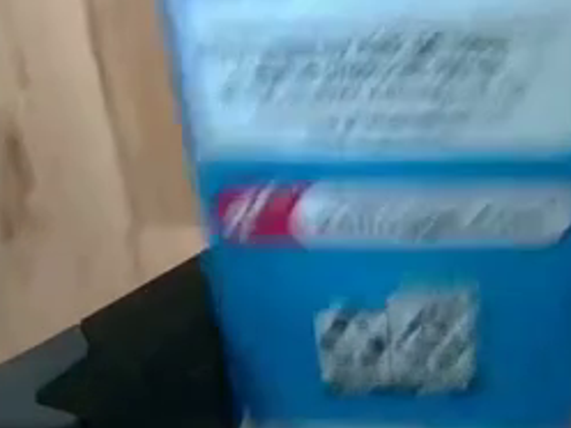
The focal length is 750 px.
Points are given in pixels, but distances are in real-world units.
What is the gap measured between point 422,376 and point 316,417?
0.53 inches

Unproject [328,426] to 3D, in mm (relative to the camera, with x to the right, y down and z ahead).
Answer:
(5, 24, 86)

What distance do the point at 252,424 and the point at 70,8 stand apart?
0.30m

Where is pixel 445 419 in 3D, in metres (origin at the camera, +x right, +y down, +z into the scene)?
(0.018, 0.022, 0.082)

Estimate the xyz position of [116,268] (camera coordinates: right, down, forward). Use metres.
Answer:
(-0.062, 0.020, 0.299)

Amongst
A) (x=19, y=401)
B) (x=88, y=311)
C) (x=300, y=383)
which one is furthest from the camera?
(x=88, y=311)

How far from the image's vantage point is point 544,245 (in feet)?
0.23

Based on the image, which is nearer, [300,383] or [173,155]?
[300,383]

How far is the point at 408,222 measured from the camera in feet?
0.24

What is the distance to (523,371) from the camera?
77 mm

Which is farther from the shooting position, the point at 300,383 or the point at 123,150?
the point at 123,150

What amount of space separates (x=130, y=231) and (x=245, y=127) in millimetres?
248

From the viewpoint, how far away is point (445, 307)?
76 mm

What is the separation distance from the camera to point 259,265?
0.259ft

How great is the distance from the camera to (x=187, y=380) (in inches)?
3.16

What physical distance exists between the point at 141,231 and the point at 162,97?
0.07 metres

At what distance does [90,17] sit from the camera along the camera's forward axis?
357 mm

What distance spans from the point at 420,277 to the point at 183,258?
0.25 metres

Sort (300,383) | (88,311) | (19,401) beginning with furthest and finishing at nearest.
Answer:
(88,311) → (300,383) → (19,401)

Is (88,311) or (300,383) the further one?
(88,311)

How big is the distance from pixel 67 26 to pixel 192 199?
98 mm

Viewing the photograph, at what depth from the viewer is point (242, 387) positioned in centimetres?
8.7

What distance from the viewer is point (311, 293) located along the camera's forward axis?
79 millimetres
